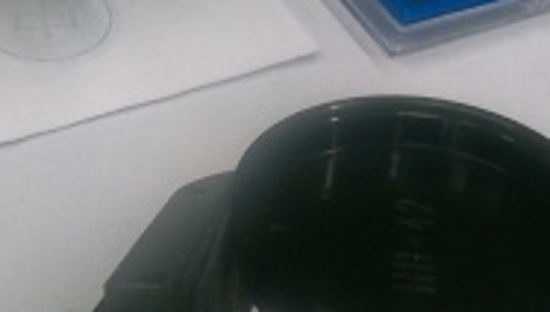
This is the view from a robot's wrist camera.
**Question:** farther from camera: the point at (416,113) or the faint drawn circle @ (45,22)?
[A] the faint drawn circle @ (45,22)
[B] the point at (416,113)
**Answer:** A

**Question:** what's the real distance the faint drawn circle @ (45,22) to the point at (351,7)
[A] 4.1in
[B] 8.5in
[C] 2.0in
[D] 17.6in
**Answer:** A

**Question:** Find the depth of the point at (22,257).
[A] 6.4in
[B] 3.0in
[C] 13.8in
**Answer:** A

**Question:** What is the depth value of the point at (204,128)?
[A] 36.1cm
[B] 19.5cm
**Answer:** B

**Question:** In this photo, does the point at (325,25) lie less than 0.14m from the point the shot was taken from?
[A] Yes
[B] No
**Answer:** B

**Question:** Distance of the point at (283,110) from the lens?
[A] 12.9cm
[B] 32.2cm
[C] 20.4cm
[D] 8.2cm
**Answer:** C

